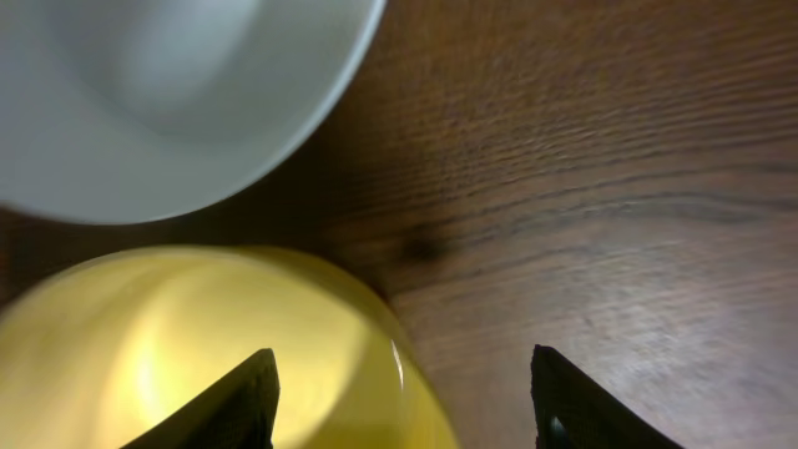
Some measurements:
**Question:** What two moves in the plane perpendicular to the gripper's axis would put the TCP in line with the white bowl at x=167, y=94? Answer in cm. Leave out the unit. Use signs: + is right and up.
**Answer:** -6.9, 5.6

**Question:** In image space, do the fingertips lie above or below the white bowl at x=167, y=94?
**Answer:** below

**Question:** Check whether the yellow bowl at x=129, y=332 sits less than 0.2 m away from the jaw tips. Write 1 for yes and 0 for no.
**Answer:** 1

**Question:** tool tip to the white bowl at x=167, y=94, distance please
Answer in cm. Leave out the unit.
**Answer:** 10.5

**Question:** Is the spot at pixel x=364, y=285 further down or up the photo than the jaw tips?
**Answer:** up

